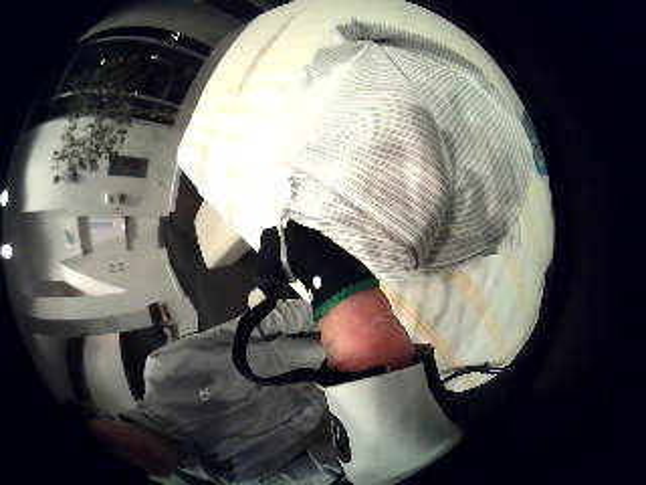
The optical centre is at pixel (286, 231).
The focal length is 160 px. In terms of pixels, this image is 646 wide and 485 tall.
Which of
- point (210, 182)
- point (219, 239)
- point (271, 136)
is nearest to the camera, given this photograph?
point (271, 136)

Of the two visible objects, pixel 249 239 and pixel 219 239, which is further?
pixel 219 239

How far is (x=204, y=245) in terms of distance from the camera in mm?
1011

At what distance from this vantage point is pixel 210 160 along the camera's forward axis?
34.5 centimetres

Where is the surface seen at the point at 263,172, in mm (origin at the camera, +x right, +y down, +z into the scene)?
(-36, -92, 231)

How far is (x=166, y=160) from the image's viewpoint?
198.3 centimetres

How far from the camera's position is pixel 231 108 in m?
0.302

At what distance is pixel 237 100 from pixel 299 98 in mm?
209

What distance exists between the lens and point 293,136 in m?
0.195

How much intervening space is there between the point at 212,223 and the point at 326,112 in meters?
0.942

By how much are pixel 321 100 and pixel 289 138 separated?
0.070 metres

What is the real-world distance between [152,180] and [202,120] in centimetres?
249.4

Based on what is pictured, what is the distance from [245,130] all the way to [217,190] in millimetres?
142

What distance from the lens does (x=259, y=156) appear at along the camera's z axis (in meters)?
0.236

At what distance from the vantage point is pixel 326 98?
6.22 inches

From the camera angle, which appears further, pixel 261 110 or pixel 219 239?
pixel 219 239

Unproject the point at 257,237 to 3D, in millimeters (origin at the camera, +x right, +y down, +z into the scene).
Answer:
(-46, 9, 244)

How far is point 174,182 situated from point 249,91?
2806 millimetres

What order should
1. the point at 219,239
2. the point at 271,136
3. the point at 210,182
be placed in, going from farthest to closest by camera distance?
1. the point at 219,239
2. the point at 210,182
3. the point at 271,136

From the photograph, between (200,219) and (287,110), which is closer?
(287,110)

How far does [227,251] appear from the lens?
0.884m

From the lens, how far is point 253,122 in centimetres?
24.7

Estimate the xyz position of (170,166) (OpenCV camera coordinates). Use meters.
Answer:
(-1.925, -1.083, 2.083)
